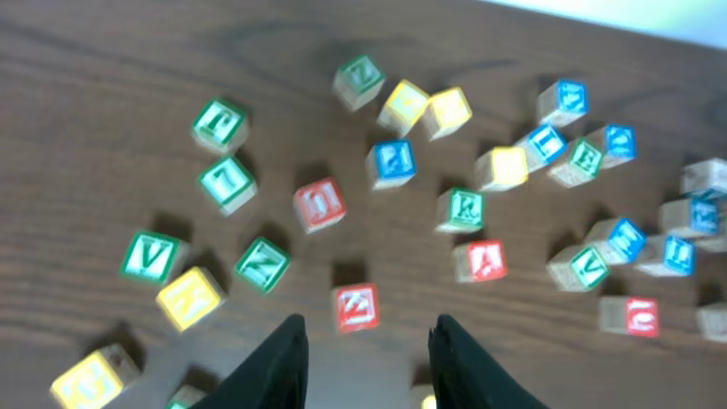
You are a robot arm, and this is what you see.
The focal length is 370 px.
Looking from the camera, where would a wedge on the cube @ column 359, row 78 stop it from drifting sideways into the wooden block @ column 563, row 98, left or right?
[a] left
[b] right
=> [b] right
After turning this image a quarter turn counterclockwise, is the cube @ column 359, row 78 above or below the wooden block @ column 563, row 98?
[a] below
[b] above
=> [a] below
